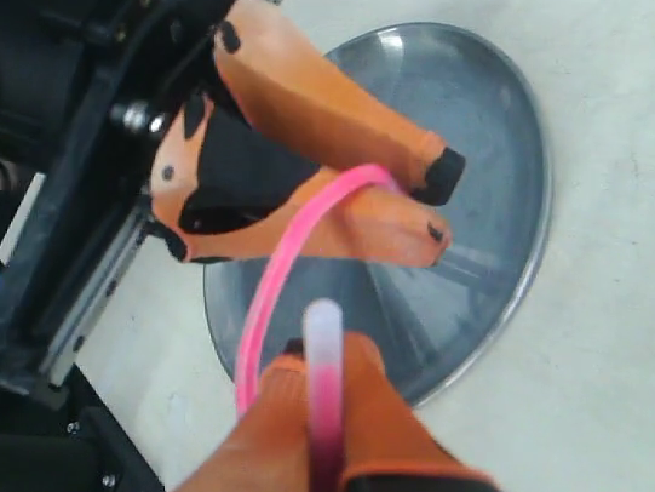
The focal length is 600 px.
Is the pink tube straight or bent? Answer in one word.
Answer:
Bent
Please report the distance between the lens and pixel (418, 371).
Answer:
The z-distance from the camera to pixel (418, 371) is 307 mm.
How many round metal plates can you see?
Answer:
There is one round metal plate.
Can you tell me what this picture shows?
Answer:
Orange and black robot grippers are handling a flexible pink tube with a whitish end above a round, shiny grey metal plate on a pale surface.
